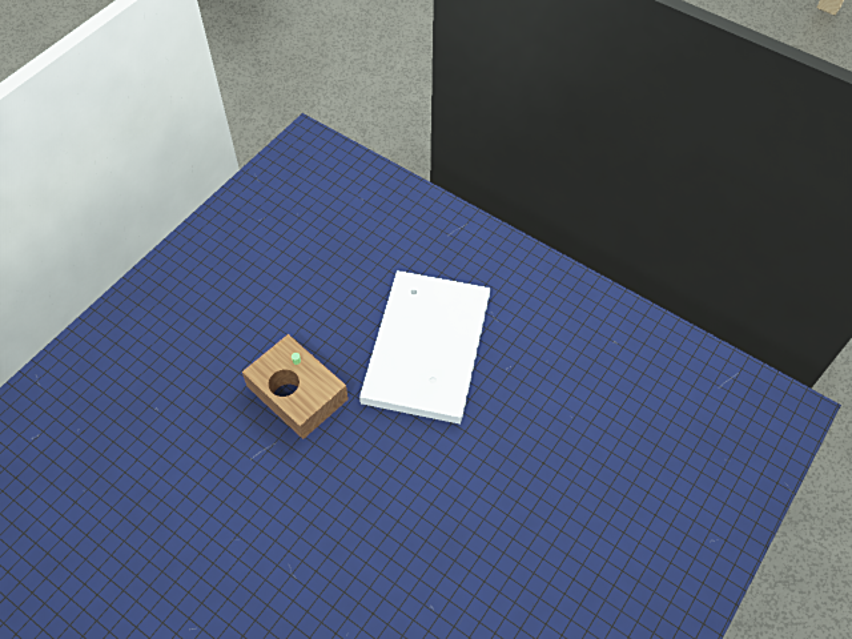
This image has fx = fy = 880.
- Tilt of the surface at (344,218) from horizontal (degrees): 0 deg
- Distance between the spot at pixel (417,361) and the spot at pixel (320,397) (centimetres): 11.2 cm
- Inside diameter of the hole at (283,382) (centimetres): 3.2 cm
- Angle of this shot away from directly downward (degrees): 33 deg
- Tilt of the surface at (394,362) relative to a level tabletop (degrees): 0 deg
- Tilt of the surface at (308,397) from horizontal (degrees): 0 deg
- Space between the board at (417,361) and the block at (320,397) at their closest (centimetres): 1.4 cm
